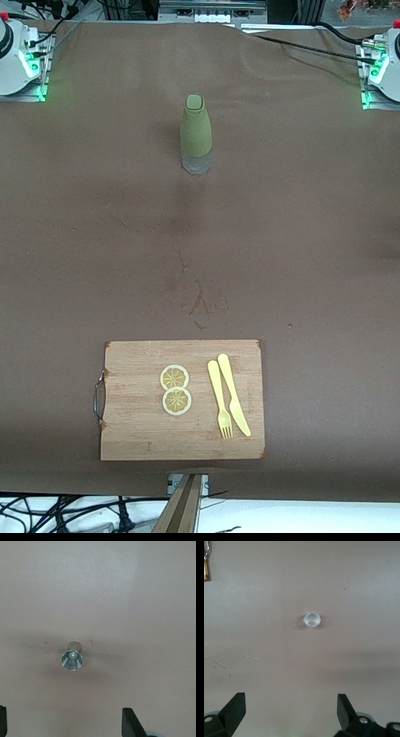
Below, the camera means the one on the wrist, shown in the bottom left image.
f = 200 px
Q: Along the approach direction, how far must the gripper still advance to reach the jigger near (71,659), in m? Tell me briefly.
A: The approach depth from the fingertips to the jigger near (71,659) is about 0.299 m.
